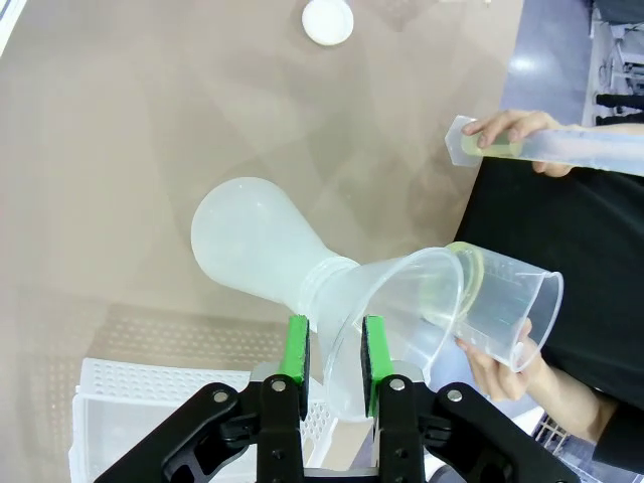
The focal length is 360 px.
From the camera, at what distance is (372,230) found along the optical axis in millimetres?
434

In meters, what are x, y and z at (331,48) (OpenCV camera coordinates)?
(0.008, -0.202, 0.336)

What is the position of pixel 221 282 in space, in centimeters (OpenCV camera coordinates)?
(-9.2, 3.2, 32.0)

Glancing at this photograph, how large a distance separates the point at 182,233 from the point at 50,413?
242 mm

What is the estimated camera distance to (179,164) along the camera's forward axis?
294mm

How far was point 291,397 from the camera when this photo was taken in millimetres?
98

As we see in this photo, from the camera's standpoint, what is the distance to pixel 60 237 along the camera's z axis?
251 millimetres

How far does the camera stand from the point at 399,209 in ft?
1.473

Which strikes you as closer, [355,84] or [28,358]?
[28,358]

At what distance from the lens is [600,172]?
394 millimetres

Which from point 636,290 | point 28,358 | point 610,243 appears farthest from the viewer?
point 610,243

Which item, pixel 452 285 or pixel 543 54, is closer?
pixel 452 285

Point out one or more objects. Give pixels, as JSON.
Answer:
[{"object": "beaker", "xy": [503, 302]}, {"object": "clear funnel", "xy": [403, 302]}]

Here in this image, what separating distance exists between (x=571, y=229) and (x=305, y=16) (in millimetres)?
425

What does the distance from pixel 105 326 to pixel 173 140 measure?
18.1 centimetres

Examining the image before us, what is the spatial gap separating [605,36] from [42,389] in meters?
4.654

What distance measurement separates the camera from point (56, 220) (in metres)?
0.245

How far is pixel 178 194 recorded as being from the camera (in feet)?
0.986
